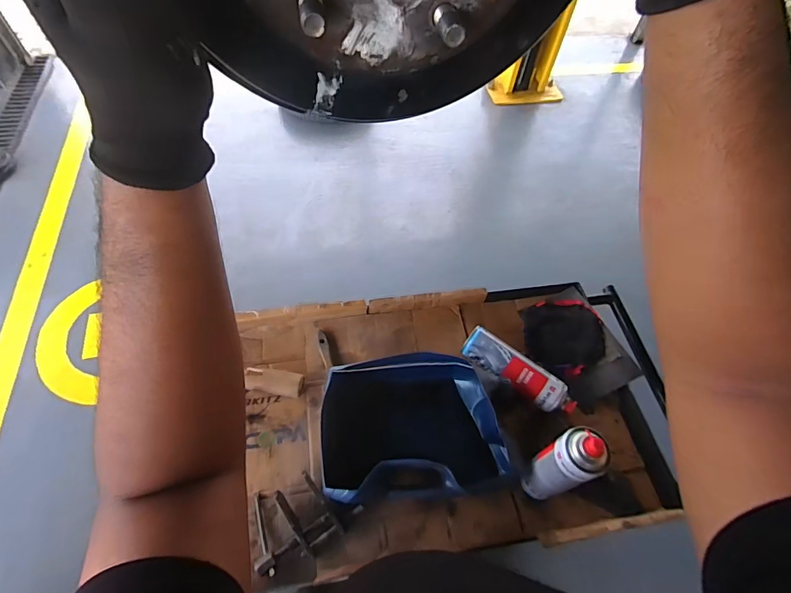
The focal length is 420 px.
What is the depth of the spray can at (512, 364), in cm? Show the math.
Edges: (467, 338), (572, 410)
True span ≈ 24.2 cm
Apparent span = √((572 - 467)² + (410 - 338)²) = 127 px
Distance from the camera = focal length · true span / apparent span = 420 · 24.2 / 127 = 80.0 cm
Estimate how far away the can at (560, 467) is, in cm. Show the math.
Edges: (521, 484), (608, 446)
True span ≈ 14.6 cm
Apparent span = √((608 - 521)² + (484 - 446)²) = 95 px
Distance from the camera = focal length · true span / apparent span = 420 · 14.6 / 95 = 64.5 cm
